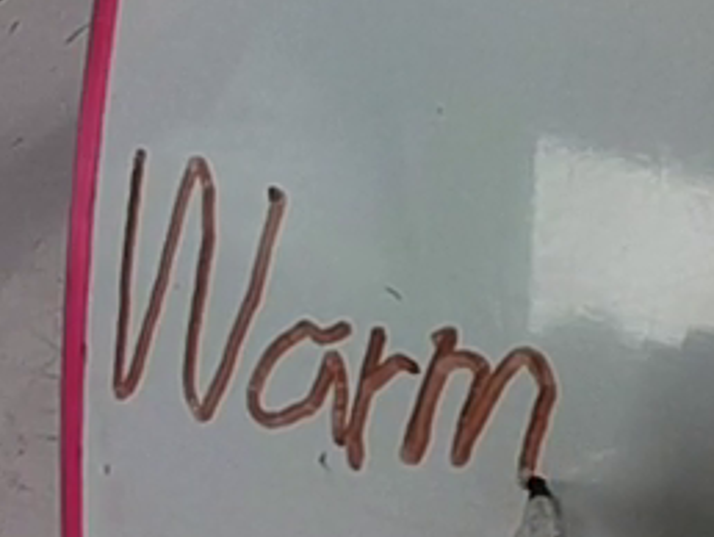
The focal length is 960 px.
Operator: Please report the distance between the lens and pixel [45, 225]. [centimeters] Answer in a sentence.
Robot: The depth of pixel [45, 225] is 45.9 cm.
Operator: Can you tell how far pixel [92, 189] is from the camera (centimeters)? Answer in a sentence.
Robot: Relative to the camera, pixel [92, 189] sits at a depth of 17.7 cm.
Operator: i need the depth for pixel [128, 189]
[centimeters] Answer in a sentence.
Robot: From the lens, pixel [128, 189] is about 17.4 cm away.
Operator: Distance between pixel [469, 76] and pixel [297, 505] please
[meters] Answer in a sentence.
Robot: distance from pixel [469, 76] to pixel [297, 505] is roughly 0.080 m
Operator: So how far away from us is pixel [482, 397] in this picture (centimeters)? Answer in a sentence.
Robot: Pixel [482, 397] sits 15.0 cm from the camera.
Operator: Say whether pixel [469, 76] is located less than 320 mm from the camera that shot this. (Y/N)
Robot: Y.
